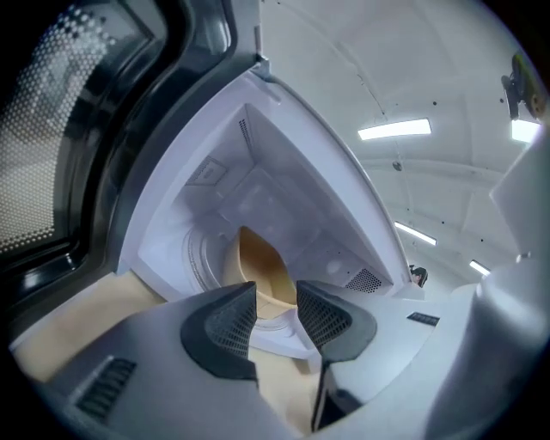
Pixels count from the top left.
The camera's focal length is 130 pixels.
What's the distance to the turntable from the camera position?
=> Roughly 0.16 metres.
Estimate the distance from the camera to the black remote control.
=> Black remote control not found.
